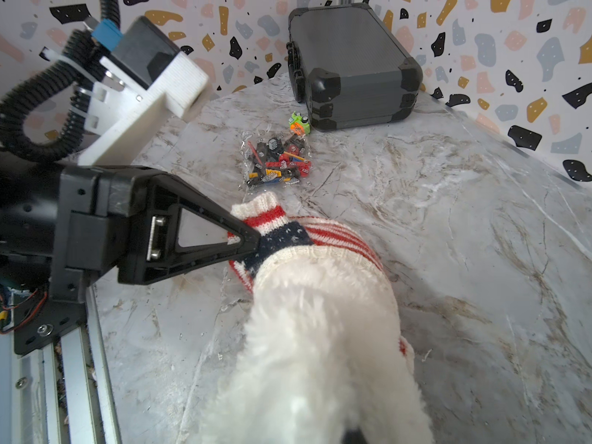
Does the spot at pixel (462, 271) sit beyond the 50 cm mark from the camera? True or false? False.
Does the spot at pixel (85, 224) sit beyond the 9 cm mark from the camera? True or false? True.
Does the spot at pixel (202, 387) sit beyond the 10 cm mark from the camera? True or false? True.
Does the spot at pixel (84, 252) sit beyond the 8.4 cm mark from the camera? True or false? True.
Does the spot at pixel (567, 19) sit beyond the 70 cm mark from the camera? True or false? False.
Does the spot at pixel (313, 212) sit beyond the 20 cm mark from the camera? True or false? True.
